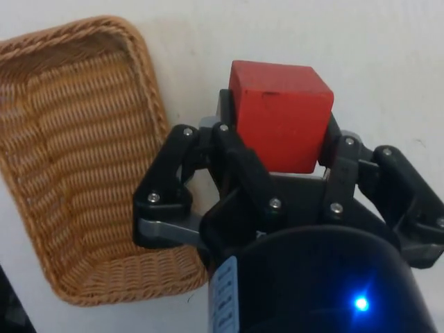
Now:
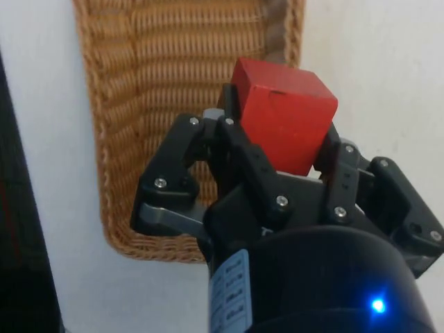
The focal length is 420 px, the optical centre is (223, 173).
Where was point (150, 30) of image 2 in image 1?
[46, 107]
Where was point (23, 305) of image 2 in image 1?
out of view
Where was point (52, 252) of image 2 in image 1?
[29, 311]
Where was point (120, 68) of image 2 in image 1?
[26, 146]
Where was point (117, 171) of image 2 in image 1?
[48, 233]
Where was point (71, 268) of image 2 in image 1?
[49, 321]
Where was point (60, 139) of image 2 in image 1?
[5, 213]
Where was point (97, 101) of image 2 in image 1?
[10, 181]
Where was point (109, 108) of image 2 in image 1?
[26, 183]
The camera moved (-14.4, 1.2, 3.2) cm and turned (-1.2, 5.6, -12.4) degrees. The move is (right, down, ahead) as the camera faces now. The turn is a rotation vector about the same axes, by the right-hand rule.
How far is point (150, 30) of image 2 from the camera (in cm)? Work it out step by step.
Match in image 1: (46, 107)
Lens distortion: small
Corrected for the turn = (46, 107) rotated by (1.2, -5.6, 12.4) degrees = (15, 52)
Disparity in x = 15 − 150 = -135 px
Pixels from centre = 15 − 223 = -208 px
Depth = (focal length × move right − pixels from centre × move ahead) / disparity = (420 × (-14.4) − (-208) × 3.2) / (-135) = (-6048 − (-665.6)) / (-135) = -5382.4 / (-135) = 39.9 cm
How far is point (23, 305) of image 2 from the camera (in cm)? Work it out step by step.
Match in image 1: out of view, so can't triangulate
Depth ≈ 134.2 cm
